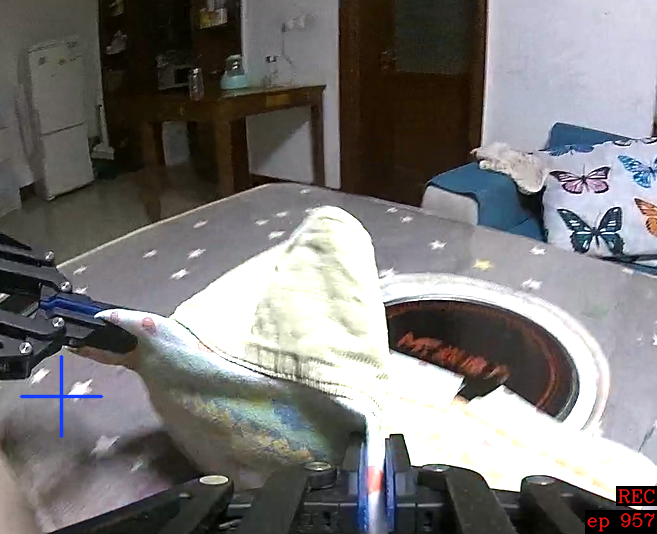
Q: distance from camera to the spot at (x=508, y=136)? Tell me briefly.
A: Roughly 2.09 m from the viewpoint.
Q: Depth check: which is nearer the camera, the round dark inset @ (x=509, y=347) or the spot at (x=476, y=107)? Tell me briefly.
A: That would be the round dark inset @ (x=509, y=347).
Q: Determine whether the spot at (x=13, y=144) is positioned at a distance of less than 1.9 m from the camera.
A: no
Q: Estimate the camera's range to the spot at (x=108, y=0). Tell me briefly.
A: Its depth is about 4.07 m.
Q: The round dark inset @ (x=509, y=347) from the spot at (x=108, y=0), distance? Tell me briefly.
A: Best guess: 5.32 m.
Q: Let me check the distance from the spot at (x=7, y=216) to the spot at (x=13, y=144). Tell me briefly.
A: Roughly 0.76 m.
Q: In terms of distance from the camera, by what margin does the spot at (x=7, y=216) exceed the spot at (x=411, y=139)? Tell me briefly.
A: 1.32 m more distance.
